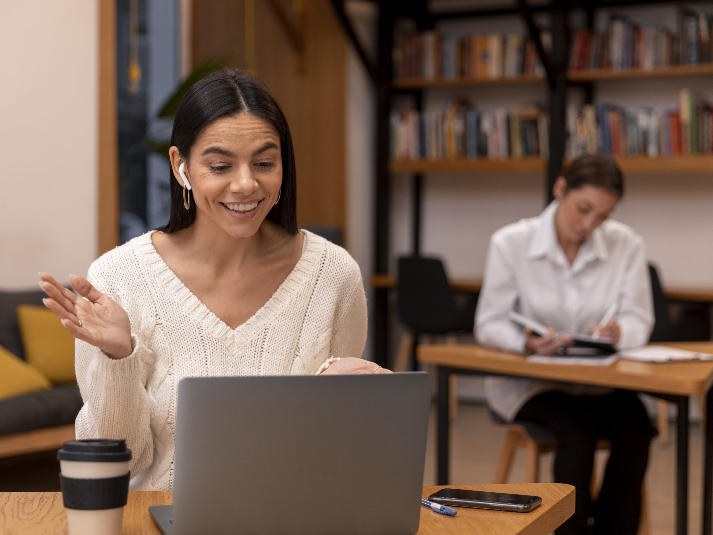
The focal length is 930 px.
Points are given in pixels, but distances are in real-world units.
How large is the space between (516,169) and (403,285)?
1015mm

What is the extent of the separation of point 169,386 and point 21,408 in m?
2.02

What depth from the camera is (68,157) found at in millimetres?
4512

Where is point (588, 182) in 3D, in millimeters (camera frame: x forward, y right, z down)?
(2914, 723, -266)

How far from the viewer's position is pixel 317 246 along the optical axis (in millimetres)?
1820

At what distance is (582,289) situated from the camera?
3085mm

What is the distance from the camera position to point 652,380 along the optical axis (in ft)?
7.90

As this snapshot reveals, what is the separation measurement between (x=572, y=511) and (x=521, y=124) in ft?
14.4

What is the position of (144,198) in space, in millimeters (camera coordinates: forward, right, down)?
(5082, -1171, -381)

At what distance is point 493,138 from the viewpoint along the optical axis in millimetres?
5701

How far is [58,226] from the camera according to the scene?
4476 millimetres

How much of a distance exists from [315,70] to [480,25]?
1.11 m

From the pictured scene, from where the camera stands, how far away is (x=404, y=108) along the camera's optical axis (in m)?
6.19

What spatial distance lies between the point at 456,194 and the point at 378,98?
0.83 m

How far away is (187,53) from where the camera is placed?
5.27m

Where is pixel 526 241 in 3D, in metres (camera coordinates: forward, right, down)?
(3.08, 0.56, -0.09)

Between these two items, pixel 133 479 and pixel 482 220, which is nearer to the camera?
pixel 133 479

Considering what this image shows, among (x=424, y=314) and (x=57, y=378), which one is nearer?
(x=57, y=378)

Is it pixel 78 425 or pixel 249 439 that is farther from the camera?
pixel 78 425

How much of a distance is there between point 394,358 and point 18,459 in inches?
113

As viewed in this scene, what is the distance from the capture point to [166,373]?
1620 millimetres

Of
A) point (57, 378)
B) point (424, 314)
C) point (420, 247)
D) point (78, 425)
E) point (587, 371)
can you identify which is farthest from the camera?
point (420, 247)

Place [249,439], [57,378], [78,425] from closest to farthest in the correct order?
[249,439], [78,425], [57,378]
